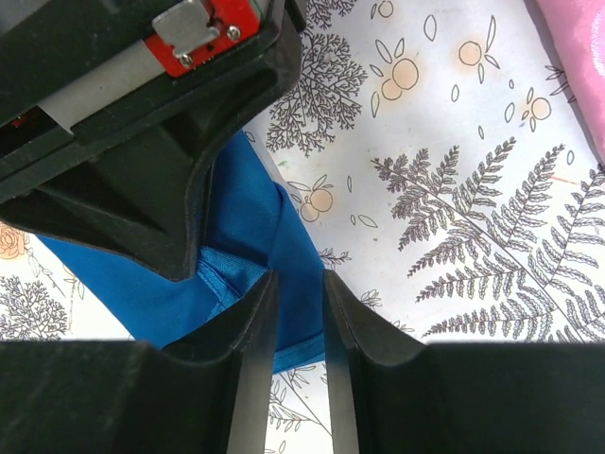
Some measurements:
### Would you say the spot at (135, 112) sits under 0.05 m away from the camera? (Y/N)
N

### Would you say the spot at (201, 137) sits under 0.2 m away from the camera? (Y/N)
Y

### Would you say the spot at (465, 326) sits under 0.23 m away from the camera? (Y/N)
Y

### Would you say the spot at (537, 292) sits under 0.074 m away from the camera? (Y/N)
N

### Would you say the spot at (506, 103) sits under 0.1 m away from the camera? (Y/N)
N

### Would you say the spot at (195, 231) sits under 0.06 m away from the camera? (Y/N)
N

